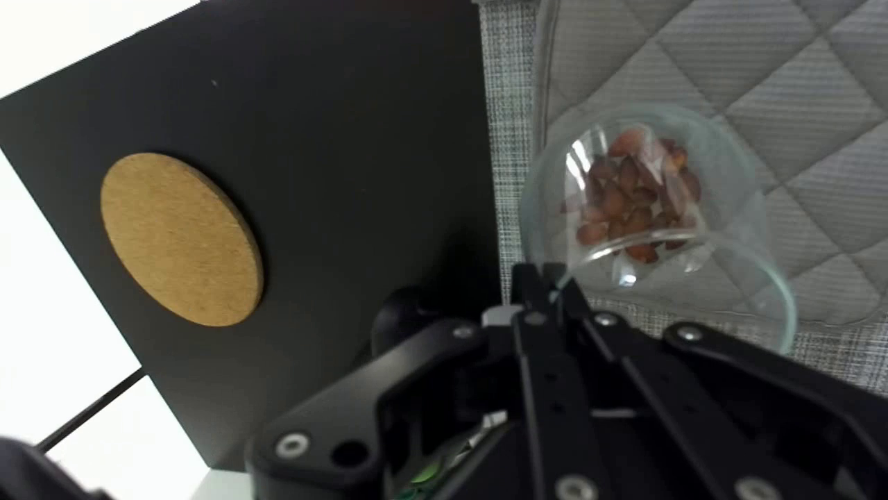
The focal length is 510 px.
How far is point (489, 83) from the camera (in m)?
0.317
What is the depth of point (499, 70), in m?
0.311
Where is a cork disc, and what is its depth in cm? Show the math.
Pixel: (180, 237)
Edges: (116, 162), (247, 315)
Apparent span = sqrt((247 - 116)^2 + (315 - 162)^2) = 201 px
Actual span ≈ 18.3 cm
Distance from the camera = focal length * actual span / apparent span = 510 * 18.3 / 201 = 46.4 cm
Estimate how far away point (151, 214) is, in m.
0.480
